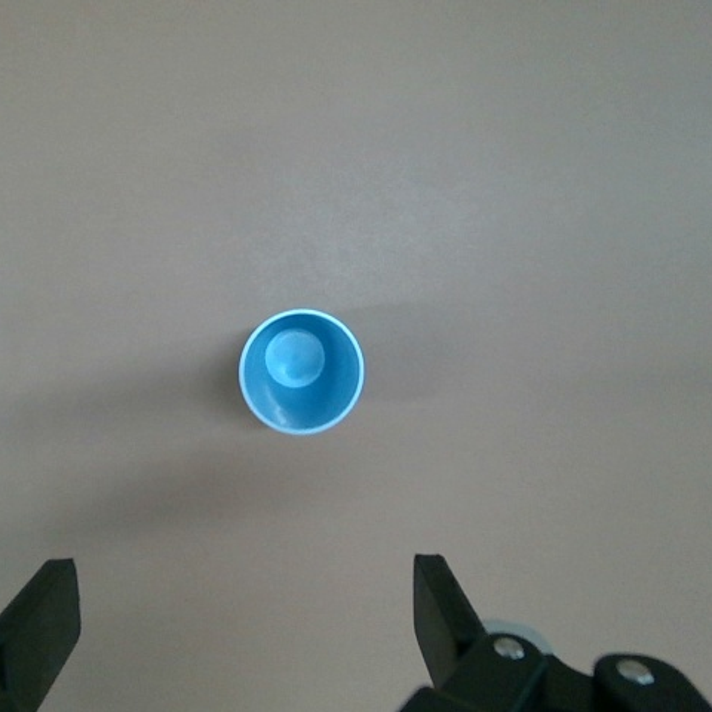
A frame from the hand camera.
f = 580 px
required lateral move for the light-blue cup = right
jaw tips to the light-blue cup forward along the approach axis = 311 mm
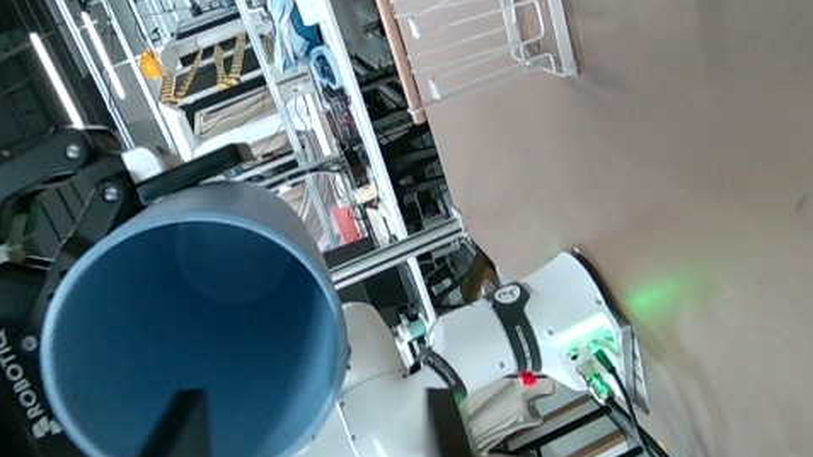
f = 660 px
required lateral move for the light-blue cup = left
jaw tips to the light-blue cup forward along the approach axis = 85 mm
